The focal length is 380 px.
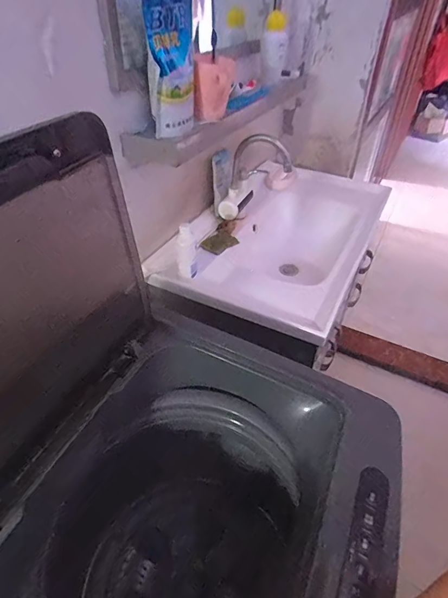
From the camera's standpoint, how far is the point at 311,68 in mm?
1152

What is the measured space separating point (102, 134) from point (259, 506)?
33.13 inches

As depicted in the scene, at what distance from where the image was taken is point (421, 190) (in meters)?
2.446

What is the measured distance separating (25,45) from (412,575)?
153.4 centimetres

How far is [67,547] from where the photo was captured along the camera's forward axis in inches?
30.45

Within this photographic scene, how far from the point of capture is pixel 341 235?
47.19 inches

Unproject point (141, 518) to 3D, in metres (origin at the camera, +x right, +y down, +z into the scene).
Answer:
(-0.186, 0.497, 0.858)

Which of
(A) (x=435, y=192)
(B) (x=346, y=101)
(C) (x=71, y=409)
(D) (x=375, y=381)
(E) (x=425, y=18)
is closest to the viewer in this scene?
(C) (x=71, y=409)

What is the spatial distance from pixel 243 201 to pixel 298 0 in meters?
0.556

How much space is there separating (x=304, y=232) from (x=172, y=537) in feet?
3.013

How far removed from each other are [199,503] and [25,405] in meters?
0.486

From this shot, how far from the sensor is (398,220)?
8.499ft

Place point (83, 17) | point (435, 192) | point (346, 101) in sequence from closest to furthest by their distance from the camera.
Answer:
point (83, 17), point (346, 101), point (435, 192)

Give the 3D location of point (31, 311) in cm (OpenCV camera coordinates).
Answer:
(-34.0, 2.2, 66.8)

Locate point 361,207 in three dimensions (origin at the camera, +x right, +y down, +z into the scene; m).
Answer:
(0.429, -0.285, 1.182)

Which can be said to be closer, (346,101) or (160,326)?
(160,326)

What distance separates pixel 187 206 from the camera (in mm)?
1026

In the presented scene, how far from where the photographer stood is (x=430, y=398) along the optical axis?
60.38 inches

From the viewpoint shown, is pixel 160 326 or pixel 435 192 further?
pixel 435 192

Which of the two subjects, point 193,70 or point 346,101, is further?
point 346,101

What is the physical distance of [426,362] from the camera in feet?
5.322

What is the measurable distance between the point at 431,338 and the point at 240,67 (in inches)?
58.60

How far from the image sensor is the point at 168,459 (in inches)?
36.63
